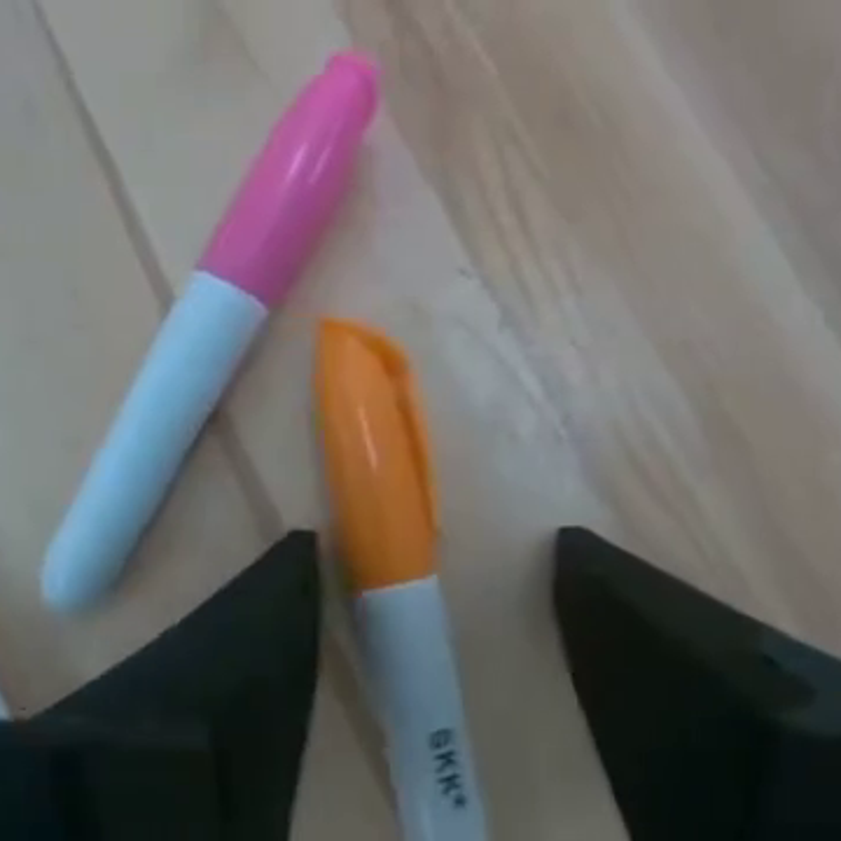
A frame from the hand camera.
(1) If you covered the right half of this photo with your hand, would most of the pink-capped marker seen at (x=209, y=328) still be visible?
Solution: Yes.
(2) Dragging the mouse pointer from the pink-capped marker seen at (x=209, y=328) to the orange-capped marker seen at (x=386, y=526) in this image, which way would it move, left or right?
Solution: Right.
